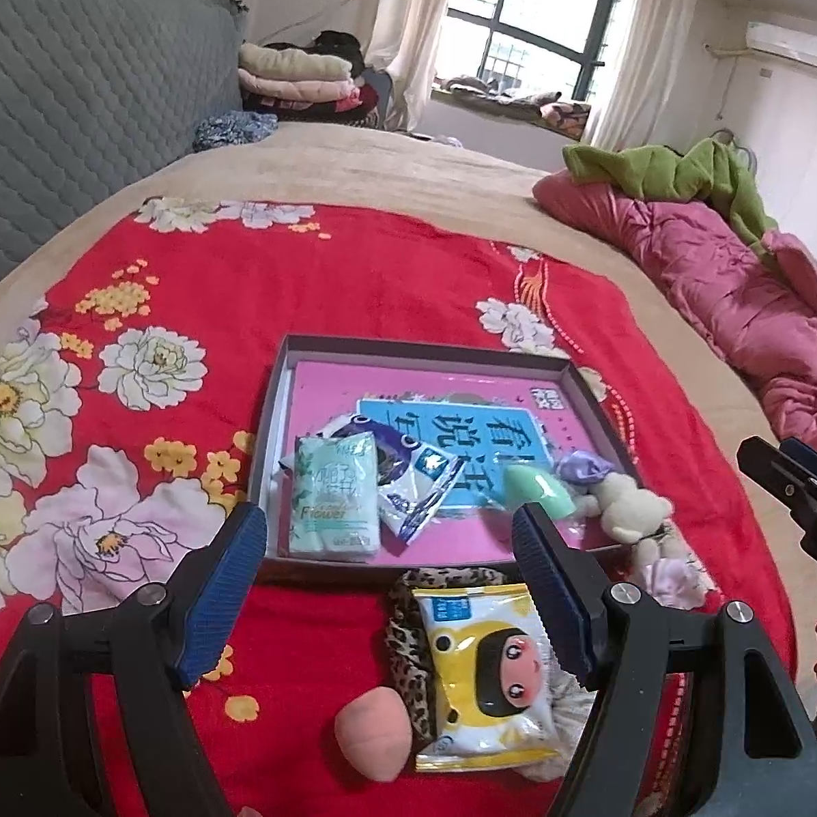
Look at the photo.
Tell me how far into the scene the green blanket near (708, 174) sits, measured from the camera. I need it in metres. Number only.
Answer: 0.770
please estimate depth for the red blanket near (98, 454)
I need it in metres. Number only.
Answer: 0.260
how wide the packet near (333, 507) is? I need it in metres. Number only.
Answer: 0.050
